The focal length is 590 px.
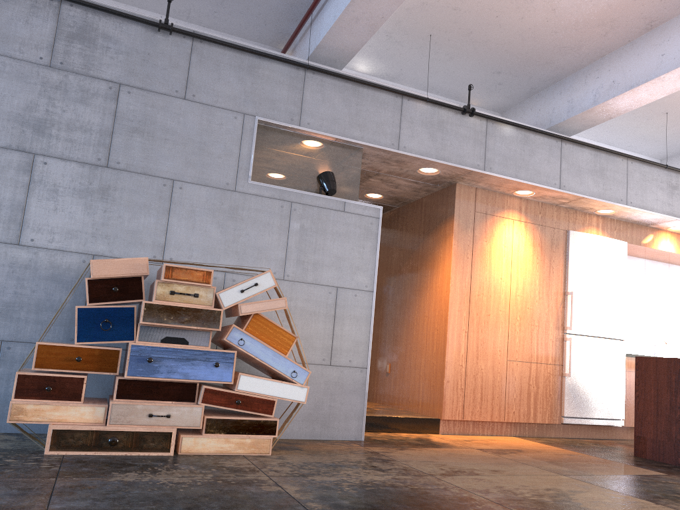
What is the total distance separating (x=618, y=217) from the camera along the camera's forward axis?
7.35 meters

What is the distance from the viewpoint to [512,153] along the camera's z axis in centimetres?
625

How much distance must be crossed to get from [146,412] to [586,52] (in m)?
5.28

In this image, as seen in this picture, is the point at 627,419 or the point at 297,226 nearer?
the point at 297,226

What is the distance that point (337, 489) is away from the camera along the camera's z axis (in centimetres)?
325

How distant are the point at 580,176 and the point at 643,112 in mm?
1456

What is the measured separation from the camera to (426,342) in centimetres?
662

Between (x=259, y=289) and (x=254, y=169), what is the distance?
1.45 metres

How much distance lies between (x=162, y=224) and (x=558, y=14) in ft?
13.0

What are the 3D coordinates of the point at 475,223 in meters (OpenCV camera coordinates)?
(1.23, -0.49, 6.55)

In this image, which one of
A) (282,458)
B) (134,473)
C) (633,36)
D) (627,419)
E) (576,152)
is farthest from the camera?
(627,419)

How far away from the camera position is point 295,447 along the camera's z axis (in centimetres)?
456

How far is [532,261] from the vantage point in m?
6.82

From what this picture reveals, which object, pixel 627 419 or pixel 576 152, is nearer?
pixel 576 152

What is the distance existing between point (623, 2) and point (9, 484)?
567 cm

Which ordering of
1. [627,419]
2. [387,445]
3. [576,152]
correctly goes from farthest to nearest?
[627,419] > [576,152] > [387,445]

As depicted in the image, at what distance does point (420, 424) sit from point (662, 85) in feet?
13.2

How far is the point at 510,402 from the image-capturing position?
256 inches

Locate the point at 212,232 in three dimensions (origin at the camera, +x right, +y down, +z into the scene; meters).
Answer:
(-1.27, -0.30, 4.87)

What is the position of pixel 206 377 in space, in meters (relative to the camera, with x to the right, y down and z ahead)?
(-1.08, 0.75, 4.02)

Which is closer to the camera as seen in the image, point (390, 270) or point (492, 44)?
point (492, 44)

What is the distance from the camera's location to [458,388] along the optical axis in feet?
20.5

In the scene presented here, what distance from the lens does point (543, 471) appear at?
4370 mm
